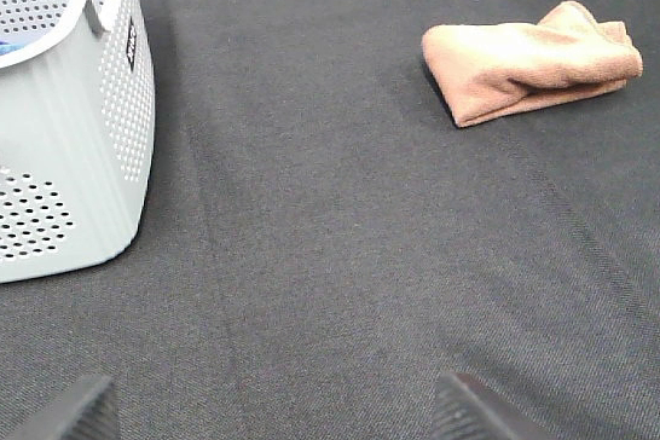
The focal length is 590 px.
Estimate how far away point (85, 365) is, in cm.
41.1
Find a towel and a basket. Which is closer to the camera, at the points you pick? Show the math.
Towel: pixel (530, 59), depth ≈ 52.6 cm
Basket: pixel (23, 178), depth ≈ 37.8 cm
Comparison: 37.8 < 52.6
Answer: basket
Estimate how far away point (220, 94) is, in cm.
59.8
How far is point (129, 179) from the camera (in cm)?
44.8
